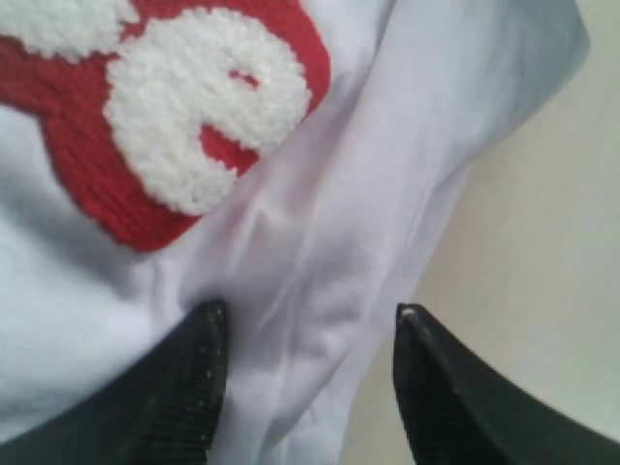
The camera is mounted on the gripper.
Prompt: Could you estimate how far the point at column 596, row 93 is from the camera?
Response: 0.275 metres.

Prompt: Estimate the distance between the camera and the point at column 602, row 337.
Response: 0.276 metres.

Prompt: The point at column 487, row 309 is how far from the point at column 602, row 337?
Response: 0.112 metres.

